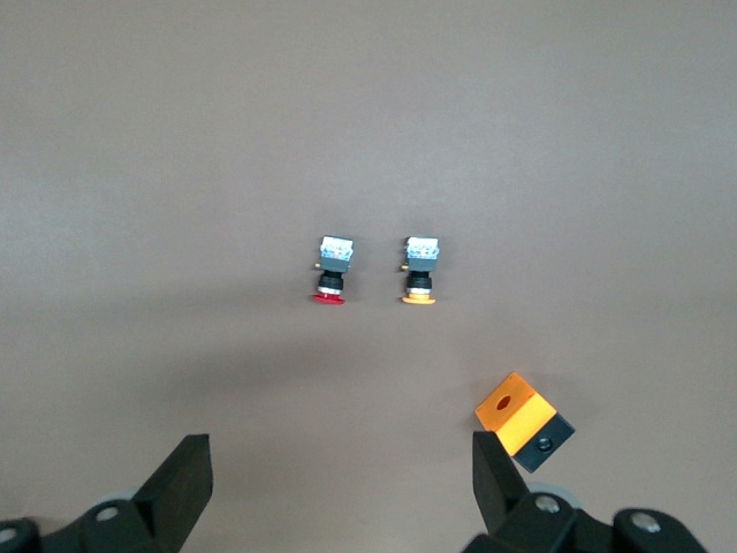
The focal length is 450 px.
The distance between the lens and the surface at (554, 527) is 97mm.
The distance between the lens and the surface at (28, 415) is 551mm.
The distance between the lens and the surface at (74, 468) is 560mm.
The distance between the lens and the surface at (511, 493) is 114mm.
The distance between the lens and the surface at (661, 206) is 532mm.
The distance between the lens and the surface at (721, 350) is 554mm.
